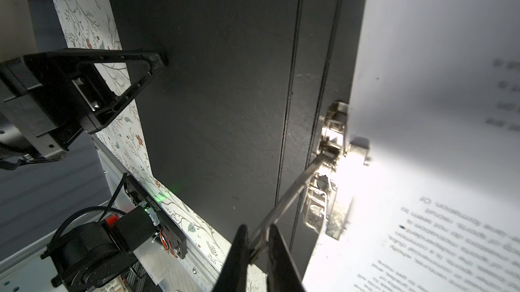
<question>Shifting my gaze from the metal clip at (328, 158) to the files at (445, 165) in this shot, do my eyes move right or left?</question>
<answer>right</answer>
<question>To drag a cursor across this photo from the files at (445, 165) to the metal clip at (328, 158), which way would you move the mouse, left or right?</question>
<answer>left</answer>
